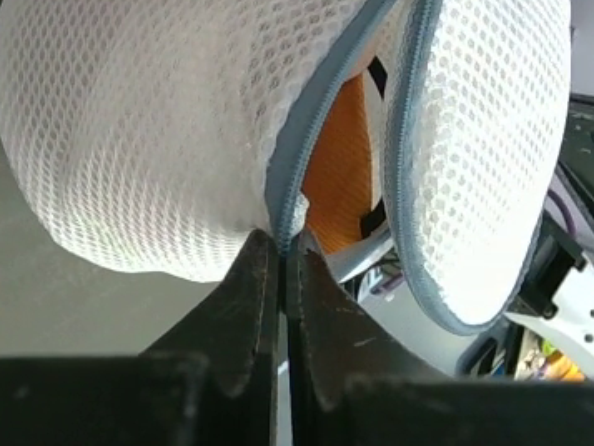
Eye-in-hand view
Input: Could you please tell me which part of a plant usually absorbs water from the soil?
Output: The roots
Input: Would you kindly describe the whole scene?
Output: Dark gripper fingers reach up from the bottom of the view and meet at the edge of a white mesh bag with grey-blue trim. The bag is open, and something orange shows through the gap. A plain grey surface lies to the left, with assorted dark and colourful items on the right.
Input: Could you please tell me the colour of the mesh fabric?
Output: White
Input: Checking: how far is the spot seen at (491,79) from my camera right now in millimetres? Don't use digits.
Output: one hundred fifty-three millimetres
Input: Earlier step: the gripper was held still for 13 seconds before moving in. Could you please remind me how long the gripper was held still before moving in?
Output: The gripper was held still for 13 seconds.
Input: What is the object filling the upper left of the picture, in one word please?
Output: Bag
